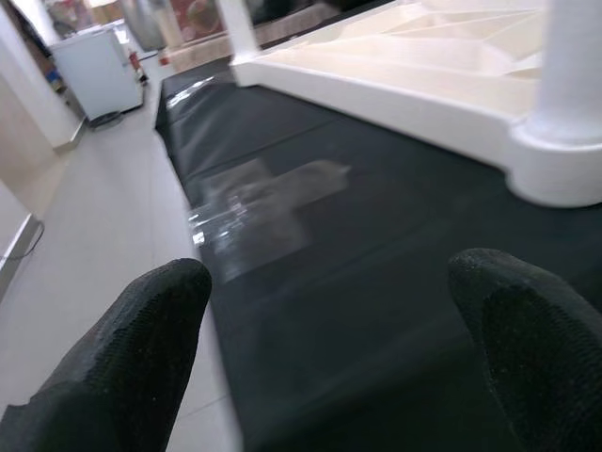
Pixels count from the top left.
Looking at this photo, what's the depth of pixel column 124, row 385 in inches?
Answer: 2.4 inches
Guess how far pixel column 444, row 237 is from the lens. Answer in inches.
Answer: 8.4 inches
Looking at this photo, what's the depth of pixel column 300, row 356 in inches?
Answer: 6.9 inches
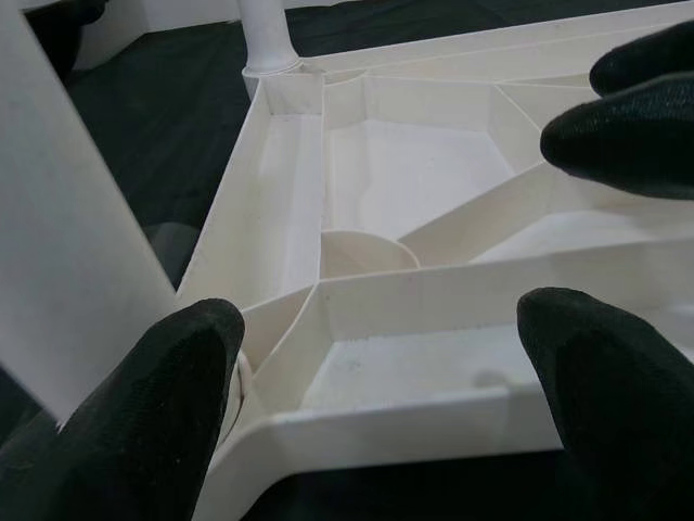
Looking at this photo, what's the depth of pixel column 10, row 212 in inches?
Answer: 3.0 inches
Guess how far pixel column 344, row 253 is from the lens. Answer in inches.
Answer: 7.7 inches
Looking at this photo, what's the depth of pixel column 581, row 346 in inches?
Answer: 3.1 inches
